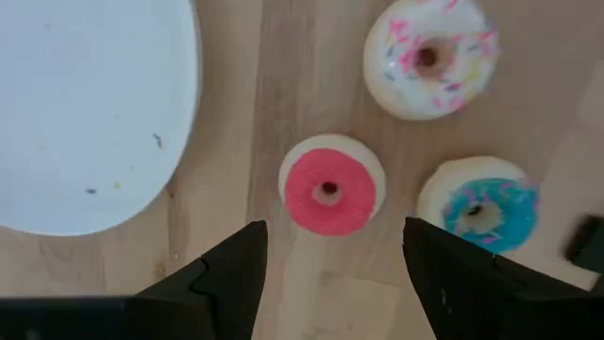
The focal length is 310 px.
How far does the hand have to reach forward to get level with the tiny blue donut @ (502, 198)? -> 0.018 meters
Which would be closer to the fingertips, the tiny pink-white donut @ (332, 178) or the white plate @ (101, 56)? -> the tiny pink-white donut
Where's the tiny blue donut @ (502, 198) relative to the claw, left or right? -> right
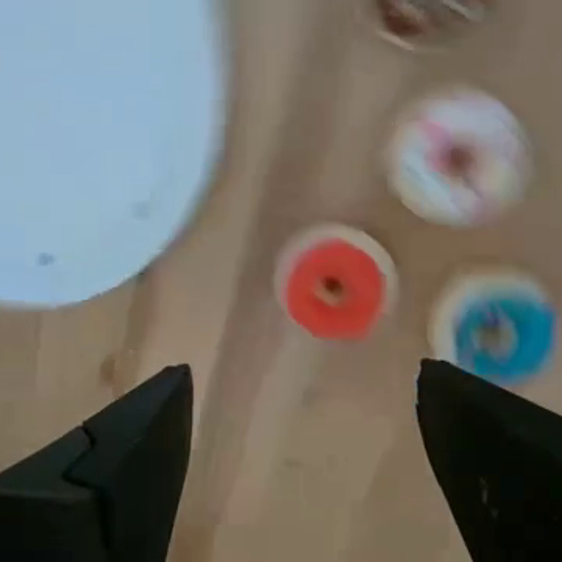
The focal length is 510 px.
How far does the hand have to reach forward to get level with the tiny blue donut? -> 0.093 meters
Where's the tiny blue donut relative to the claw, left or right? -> right
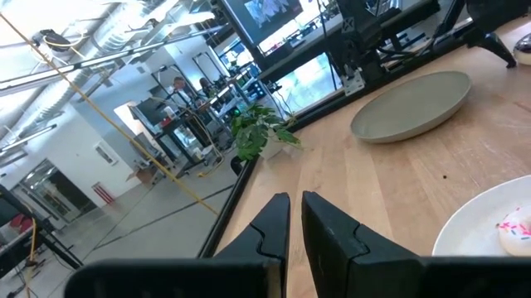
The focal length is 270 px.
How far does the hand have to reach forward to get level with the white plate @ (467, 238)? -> 0.092 meters
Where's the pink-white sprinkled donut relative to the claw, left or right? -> right
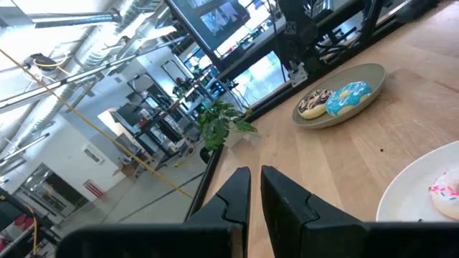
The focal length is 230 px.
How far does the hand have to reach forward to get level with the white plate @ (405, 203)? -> 0.091 meters
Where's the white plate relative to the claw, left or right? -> right
